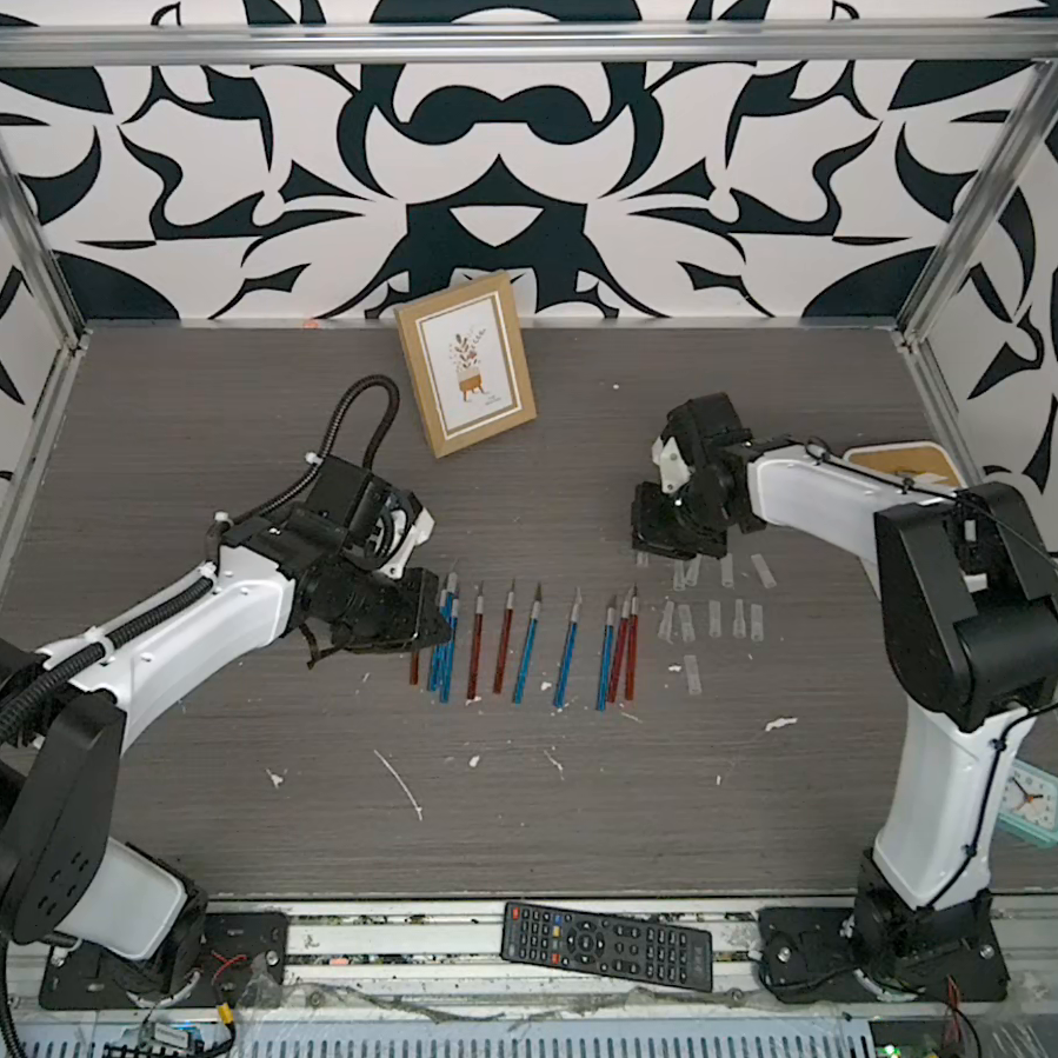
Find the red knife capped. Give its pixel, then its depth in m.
(499, 669), 0.922 m
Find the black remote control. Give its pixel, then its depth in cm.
(543, 933), 76.1 cm
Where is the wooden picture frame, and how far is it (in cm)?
(464, 352), 106.2 cm
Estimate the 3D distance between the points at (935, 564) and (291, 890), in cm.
60.3
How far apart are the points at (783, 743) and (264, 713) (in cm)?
51.6
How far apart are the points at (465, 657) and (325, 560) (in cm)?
33.4
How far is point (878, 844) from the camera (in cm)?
67.8
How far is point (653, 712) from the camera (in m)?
0.89
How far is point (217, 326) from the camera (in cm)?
125.7
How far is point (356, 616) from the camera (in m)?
0.74
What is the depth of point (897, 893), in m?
0.66
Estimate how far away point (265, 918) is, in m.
0.78
